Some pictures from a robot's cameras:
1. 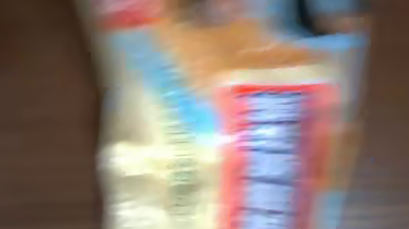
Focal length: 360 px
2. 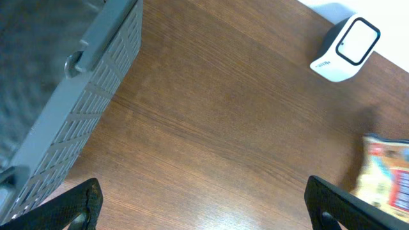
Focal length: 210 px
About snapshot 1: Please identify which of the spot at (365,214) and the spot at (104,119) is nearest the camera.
the spot at (104,119)
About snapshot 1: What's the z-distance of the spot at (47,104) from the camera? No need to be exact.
0.17 metres
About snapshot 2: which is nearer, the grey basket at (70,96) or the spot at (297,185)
the grey basket at (70,96)
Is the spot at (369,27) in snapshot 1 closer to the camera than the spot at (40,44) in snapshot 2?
yes
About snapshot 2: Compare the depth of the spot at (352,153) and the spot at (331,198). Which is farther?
the spot at (352,153)
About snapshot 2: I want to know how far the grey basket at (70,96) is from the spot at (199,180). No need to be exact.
0.34 metres
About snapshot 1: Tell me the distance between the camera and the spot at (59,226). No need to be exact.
0.18 metres
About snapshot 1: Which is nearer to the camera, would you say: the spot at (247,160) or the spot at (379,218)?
the spot at (247,160)
